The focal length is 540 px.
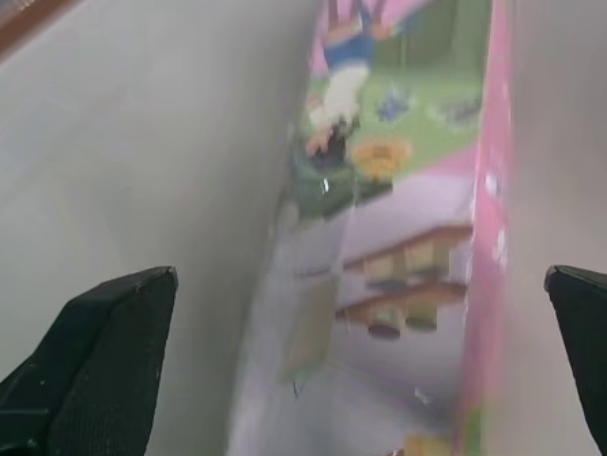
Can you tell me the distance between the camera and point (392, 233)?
123 mm

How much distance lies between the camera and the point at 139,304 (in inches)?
3.31

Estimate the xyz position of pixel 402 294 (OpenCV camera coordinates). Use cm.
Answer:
(2.1, 1.4, 11.5)

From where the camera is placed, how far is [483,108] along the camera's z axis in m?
0.134

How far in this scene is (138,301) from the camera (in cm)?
8.4

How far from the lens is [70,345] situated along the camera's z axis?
0.225ft

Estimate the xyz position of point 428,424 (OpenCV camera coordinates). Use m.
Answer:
(0.024, 0.038, 0.103)

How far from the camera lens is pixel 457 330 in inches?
4.33

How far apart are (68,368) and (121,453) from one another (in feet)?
0.054

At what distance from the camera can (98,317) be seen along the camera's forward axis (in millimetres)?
73

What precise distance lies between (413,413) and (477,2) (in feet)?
0.373

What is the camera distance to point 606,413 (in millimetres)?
81

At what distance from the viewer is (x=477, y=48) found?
0.469ft

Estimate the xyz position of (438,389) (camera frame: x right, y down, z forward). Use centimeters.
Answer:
(2.7, 3.2, 10.6)
